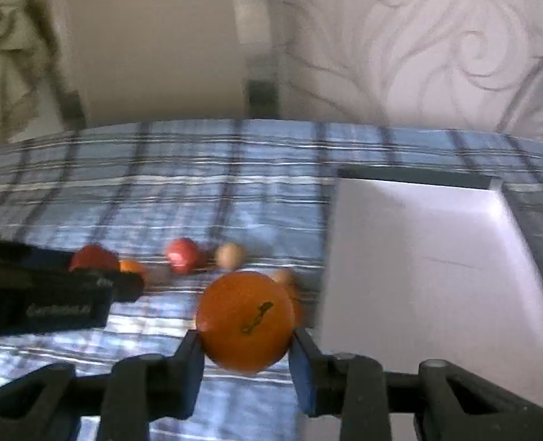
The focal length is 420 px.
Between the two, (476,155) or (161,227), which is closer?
(161,227)

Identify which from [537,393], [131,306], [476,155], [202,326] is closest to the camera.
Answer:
[202,326]

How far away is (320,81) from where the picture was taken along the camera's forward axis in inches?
26.19

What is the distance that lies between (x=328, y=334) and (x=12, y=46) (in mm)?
619

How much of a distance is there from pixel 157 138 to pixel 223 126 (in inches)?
3.52

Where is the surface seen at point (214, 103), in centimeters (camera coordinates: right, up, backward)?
(-8.9, 18.6, -64.9)

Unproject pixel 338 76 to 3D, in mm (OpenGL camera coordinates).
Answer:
(111, 234, -656)

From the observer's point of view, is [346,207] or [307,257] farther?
[346,207]

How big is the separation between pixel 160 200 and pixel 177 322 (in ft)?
0.597

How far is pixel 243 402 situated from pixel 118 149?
1.319 feet

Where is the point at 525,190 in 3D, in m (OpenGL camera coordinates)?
(0.300, 0.038, -0.433)

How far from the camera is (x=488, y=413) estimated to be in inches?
2.70

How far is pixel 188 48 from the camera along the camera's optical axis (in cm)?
60.1

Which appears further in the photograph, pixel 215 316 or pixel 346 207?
pixel 346 207

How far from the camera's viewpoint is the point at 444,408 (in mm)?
68

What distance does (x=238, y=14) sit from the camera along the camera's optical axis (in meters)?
0.558

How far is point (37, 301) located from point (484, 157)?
525 millimetres

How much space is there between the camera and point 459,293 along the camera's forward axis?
311mm

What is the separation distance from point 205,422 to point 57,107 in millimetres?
635

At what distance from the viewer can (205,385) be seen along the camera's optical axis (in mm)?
258

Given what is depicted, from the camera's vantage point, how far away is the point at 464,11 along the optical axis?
22.07 inches

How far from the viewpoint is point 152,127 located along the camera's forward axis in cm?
54.8

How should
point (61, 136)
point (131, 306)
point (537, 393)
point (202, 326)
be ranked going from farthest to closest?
point (61, 136) > point (131, 306) > point (537, 393) > point (202, 326)
